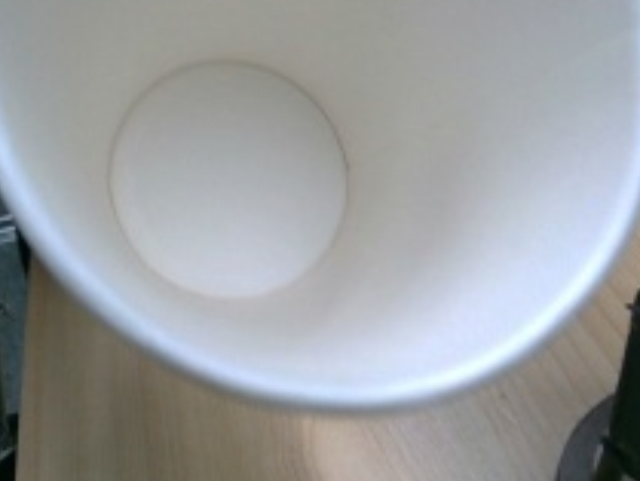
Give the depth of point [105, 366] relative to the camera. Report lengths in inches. 11.0 inches
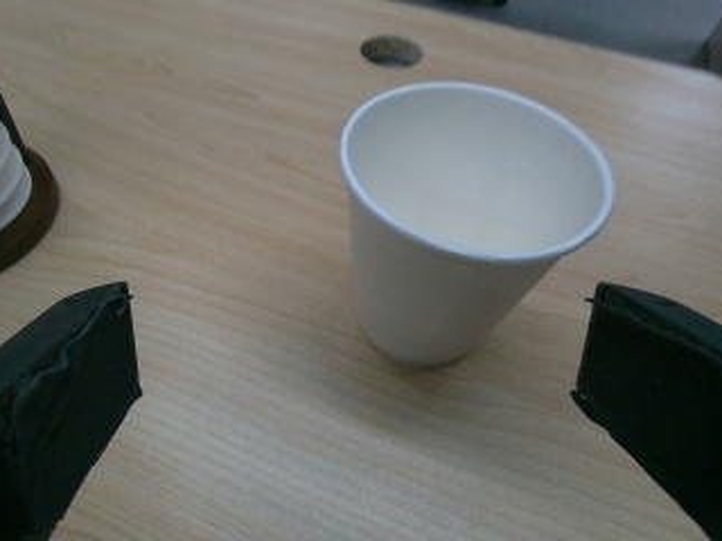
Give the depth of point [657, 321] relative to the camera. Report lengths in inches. 3.0 inches
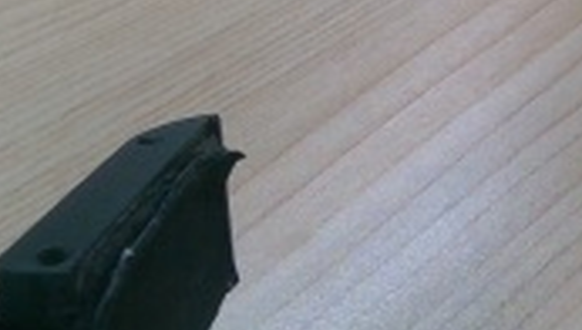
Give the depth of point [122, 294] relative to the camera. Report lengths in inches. 2.9 inches
